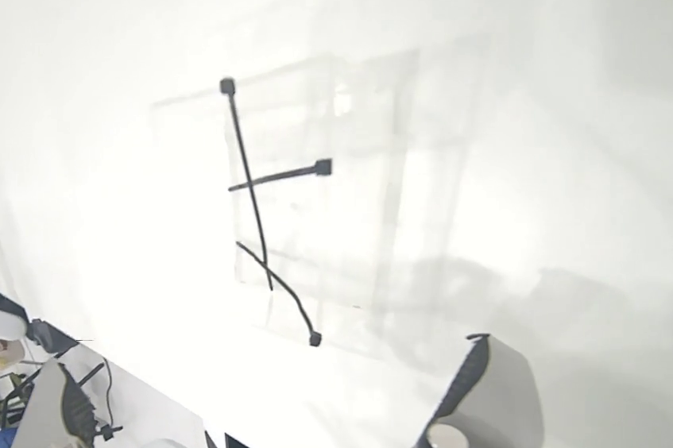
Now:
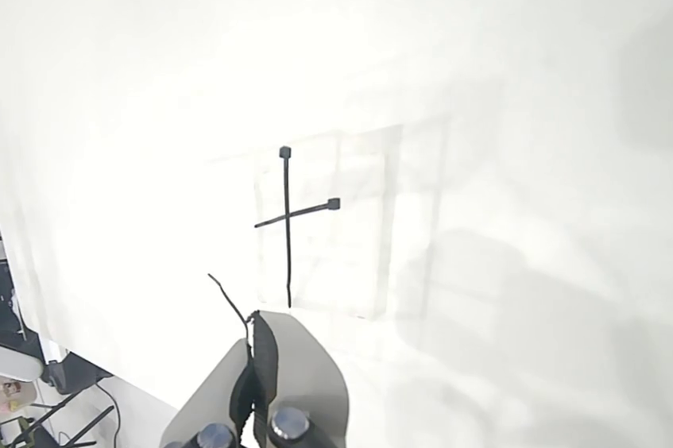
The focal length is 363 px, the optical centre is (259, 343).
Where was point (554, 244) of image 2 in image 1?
[621, 229]
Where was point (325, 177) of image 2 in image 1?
[315, 125]
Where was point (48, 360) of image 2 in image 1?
[31, 318]
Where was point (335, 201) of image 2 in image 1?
[325, 163]
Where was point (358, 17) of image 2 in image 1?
out of view
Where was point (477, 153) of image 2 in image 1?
[526, 94]
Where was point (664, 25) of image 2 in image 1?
out of view
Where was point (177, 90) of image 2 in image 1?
out of view
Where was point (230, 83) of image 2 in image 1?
out of view
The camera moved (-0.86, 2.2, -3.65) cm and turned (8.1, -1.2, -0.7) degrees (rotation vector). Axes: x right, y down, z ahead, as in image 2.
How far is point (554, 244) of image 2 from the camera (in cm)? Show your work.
In image 1: (621, 229)
Lens distortion: small
Corrected for the turn = (621, 229) rotated by (-8.1, 1.2, 0.7) degrees = (625, 286)
Disparity in x = 625 - 554 = 71 px
Pixels from centre = 625 - 259 = 366 px
Depth = (focal length * move right - pixels from centre * move ahead) / disparity = (363 * (-0.86) - 366 * (-3.65)) / 71 = (-312.18 - (-1335.9)) / 71 = 1023.72 / 71 = 14.4 cm
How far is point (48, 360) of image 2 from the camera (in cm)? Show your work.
In image 1: (31, 318)
Lens distortion: small
Corrected for the turn = (31, 318) rotated by (-8.1, 1.2, 0.7) degrees = (42, 367)
Disparity in y = 367 - 360 = 7 px, too small to triangulate
Depth: about 184.8 cm
